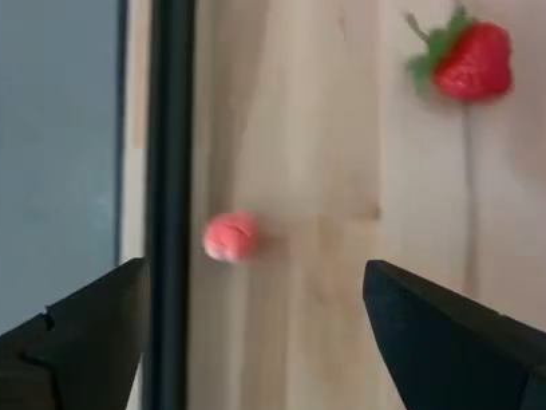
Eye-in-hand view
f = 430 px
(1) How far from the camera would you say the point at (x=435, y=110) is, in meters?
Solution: Roughly 0.216m.
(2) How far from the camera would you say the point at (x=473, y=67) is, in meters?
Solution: Roughly 0.194m.
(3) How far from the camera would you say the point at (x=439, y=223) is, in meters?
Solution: Roughly 0.214m.
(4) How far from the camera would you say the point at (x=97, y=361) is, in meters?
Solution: Roughly 0.069m.
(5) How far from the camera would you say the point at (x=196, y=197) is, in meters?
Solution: Roughly 0.247m.
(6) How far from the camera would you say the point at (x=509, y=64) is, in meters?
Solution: Roughly 0.197m.
